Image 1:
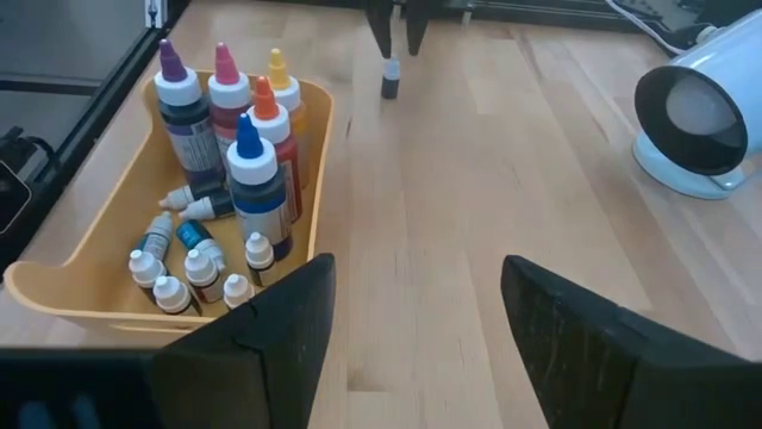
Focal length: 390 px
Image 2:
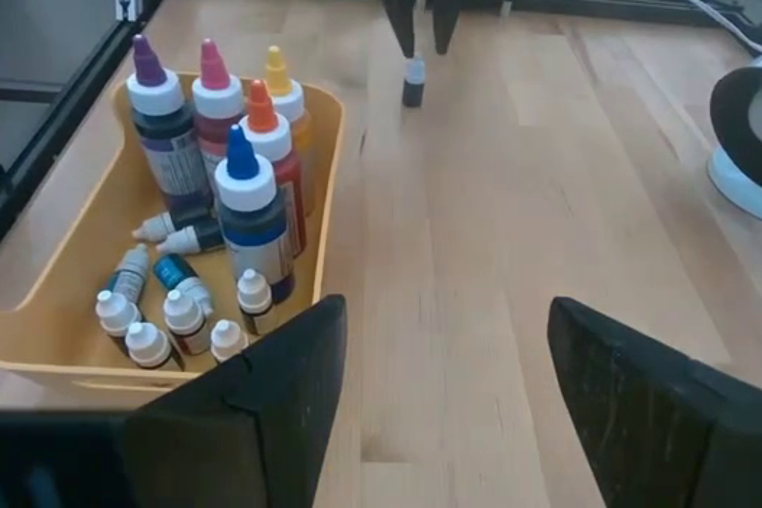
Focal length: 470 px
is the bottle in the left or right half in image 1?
Left.
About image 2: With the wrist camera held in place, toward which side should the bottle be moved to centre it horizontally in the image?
Right.
